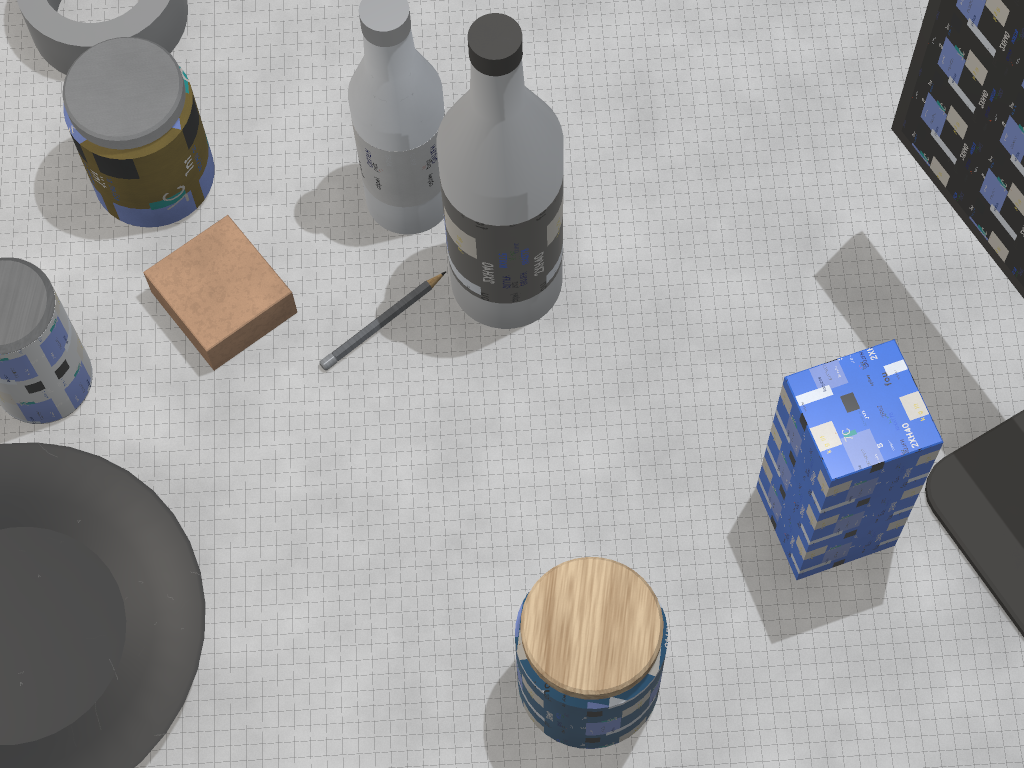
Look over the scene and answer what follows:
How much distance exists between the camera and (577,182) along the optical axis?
1.438 meters

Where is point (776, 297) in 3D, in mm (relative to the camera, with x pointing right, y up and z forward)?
(179, 58, 1401)

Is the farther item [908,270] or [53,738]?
[908,270]

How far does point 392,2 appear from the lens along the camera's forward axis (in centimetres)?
122.6

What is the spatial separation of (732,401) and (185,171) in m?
0.394

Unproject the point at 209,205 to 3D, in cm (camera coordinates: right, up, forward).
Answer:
(-20.9, 12.4, 143.7)

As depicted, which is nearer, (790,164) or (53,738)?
(53,738)

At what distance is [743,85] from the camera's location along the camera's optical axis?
146.6cm

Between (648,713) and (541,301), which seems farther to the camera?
(541,301)

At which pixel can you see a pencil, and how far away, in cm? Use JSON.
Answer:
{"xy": [379, 322], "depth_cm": 139.1}

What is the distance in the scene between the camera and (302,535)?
1.341 metres

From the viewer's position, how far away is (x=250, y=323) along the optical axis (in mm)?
1368

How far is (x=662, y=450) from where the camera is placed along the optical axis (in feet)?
4.459

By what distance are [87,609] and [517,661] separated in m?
0.292

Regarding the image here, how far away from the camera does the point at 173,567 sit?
131.7 cm

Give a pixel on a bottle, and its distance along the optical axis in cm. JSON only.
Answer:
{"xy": [502, 185], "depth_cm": 121.8}

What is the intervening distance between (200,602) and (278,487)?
9.6 centimetres

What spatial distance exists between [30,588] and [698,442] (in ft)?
1.447

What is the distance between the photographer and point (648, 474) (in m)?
1.353
